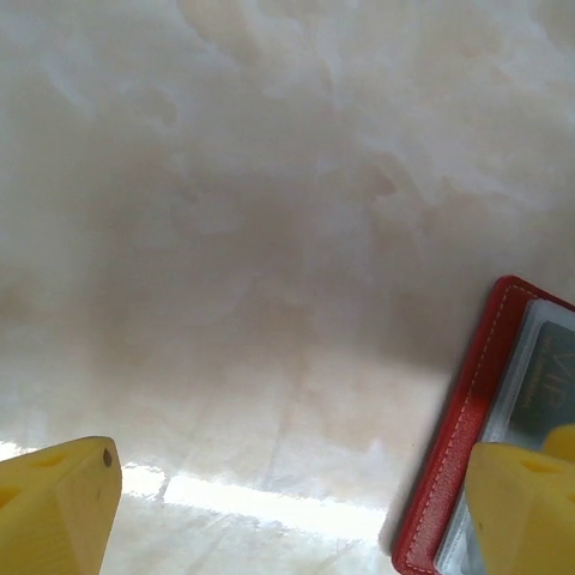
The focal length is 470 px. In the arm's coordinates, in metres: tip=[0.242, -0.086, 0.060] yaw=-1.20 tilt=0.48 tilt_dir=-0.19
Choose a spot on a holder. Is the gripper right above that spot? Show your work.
Holder: pixel (460, 419)
Going straight down, the gripper lands at: (248, 396)
Offset right in the picture ≈ 0.069 m
Offset up in the picture ≈ -0.011 m
Picture right, in the arm's axes = (cos(yaw), sin(yaw)) = (cos(-1.20), sin(-1.20)) = (0.362, -0.932)
Picture up, in the arm's axes = (-sin(yaw), cos(yaw)) = (0.932, 0.362)
Move = offset right * picture right + offset up * picture up = 0.069 * (0.362, -0.932) + (-0.011) * (0.932, 0.362) = (0.015, -0.068) m
Goal = tip + move = (0.242, -0.086) + (0.015, -0.068) = (0.257, -0.154) m
Length of the move = sqrt(0.015^2 + (-0.068)^2) = 0.070 m
Lined up (within 0.02 m)? 0.070 >= 0.02, so no
